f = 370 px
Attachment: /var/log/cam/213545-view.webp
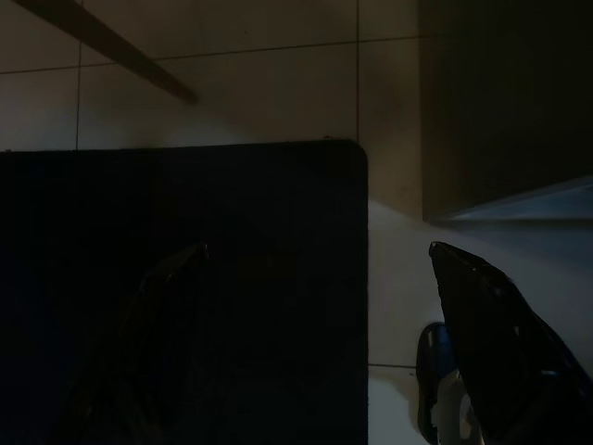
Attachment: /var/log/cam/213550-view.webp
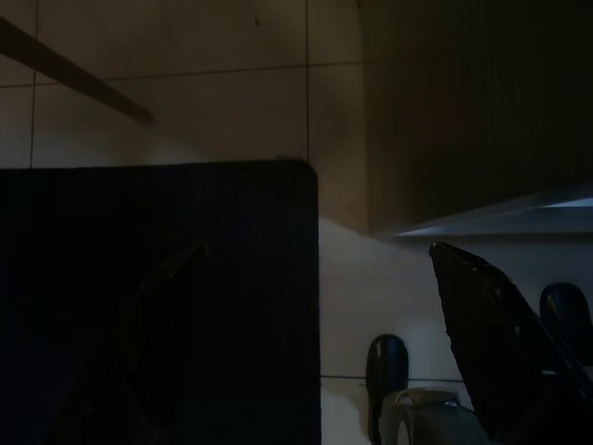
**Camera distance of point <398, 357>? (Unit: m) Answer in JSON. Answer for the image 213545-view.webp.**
{"result_m": 0.627}

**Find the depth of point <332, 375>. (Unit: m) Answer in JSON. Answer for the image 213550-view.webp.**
{"result_m": 0.653}

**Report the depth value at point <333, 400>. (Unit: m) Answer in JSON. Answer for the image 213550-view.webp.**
{"result_m": 0.651}

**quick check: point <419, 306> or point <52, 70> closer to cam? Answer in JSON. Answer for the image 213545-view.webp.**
{"result": "point <419, 306>"}

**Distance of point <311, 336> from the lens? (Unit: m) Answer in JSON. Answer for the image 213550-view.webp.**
{"result_m": 0.661}

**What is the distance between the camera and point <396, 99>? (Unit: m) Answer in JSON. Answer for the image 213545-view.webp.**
{"result_m": 0.647}

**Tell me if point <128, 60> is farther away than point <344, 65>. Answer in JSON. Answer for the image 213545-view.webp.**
{"result": false}

